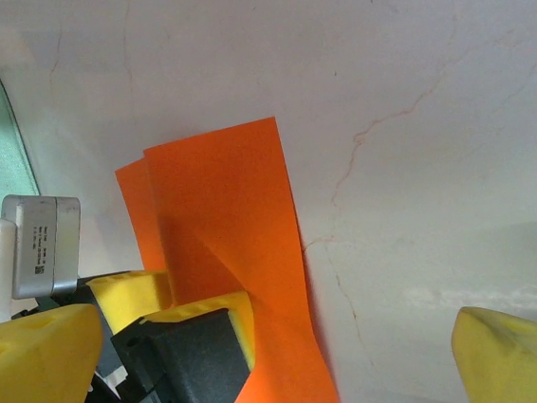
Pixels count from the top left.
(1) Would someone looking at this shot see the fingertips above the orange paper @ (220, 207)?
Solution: No
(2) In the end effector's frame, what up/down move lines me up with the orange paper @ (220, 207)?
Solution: 27 mm down
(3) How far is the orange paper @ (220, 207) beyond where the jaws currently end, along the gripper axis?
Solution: 108 mm
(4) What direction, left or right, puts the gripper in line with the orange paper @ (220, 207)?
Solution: Left
